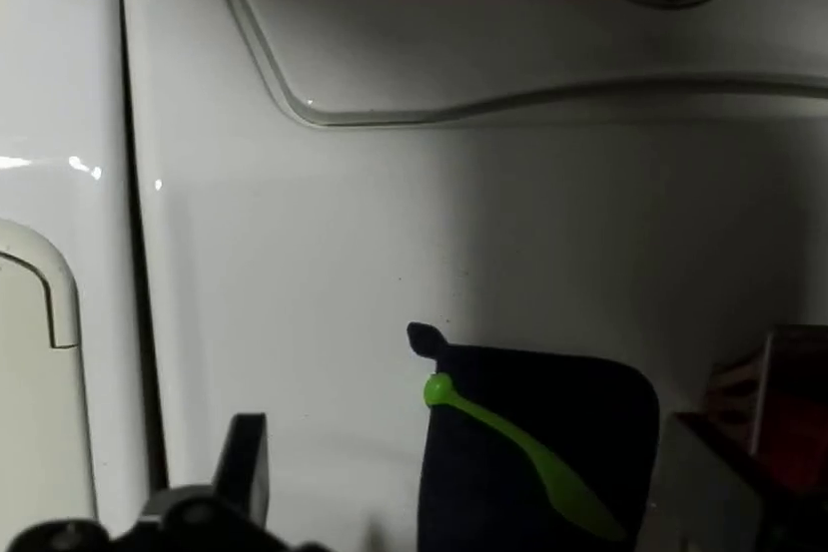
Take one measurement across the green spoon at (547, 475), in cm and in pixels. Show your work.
True size ≈ 15.8 cm
Edges: (428, 377), (623, 538)
Size in pixels = sqrt((623 - 428)^2 + (538 - 377)^2) = 253 px
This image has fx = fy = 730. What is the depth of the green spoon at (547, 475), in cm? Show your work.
Distance = focal length * true size / size in pixels = 730 * 15.8 / 253 = 45.6 cm
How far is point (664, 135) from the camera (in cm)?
43.0
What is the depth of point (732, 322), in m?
0.461
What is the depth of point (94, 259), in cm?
38.0
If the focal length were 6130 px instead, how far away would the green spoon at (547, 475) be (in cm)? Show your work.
Distance = focal length * true size / size in pixels = 6130 * 15.8 / 253 = 382.8 cm
